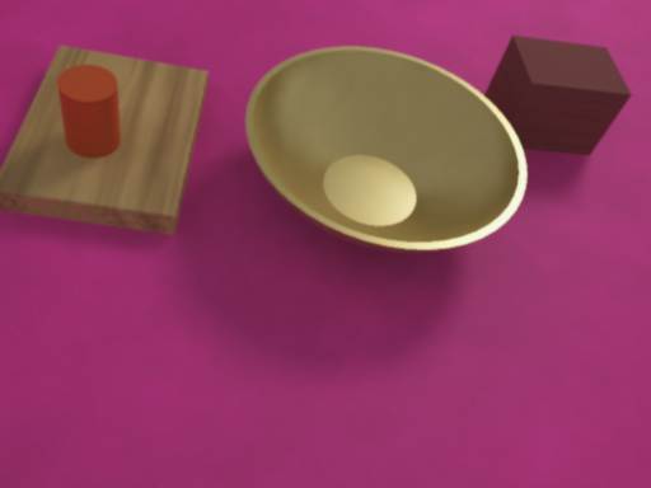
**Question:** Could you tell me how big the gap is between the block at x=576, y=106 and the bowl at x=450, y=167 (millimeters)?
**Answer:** 23

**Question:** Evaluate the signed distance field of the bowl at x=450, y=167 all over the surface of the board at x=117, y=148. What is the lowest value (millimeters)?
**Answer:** 29

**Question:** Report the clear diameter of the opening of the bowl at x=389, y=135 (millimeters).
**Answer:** 110

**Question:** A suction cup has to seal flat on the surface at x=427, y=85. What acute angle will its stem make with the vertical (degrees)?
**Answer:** 53

